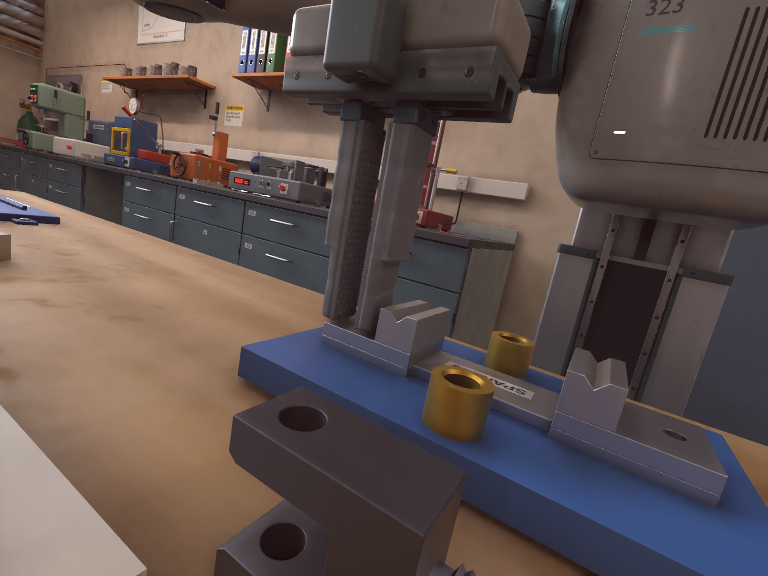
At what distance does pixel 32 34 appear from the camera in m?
4.47

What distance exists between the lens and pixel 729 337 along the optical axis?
156.6 centimetres

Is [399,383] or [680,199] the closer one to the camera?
[399,383]

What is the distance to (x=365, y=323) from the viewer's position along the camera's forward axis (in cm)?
22.7

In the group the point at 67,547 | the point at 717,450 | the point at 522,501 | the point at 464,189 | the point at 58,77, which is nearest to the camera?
the point at 67,547

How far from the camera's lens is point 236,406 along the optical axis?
7.57 inches

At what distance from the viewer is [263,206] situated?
187.4 cm

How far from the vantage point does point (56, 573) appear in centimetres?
7.8

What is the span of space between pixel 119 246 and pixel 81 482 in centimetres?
47.4

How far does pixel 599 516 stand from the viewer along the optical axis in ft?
0.43

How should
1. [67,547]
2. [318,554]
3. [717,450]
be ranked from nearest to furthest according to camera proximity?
[67,547] → [318,554] → [717,450]

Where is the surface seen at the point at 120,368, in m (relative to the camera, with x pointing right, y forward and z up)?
(-0.143, 0.207, -0.044)

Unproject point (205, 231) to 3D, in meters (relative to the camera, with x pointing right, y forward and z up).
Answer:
(-0.989, 2.121, 0.313)

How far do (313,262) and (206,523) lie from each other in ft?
5.39

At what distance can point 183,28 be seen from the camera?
125.26 inches

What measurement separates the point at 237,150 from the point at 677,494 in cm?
321.0

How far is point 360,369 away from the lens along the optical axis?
21.3cm

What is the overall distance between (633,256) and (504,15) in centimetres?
56.6

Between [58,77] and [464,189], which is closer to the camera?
[464,189]

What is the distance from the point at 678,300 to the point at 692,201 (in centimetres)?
22.7

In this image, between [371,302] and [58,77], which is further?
[58,77]

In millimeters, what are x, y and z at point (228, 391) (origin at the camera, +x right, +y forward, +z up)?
(-83, 205, -55)

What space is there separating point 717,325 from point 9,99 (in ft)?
22.82
